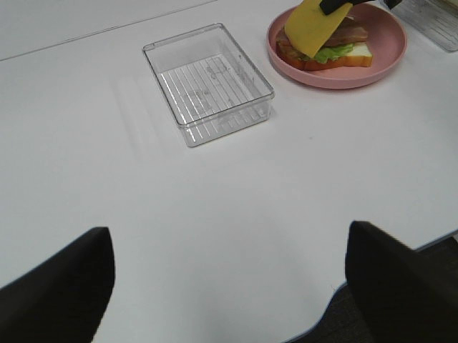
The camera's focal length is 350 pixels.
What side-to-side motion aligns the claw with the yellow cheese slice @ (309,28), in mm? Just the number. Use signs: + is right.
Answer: +121
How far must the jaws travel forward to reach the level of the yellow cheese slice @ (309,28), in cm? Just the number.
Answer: 42.6
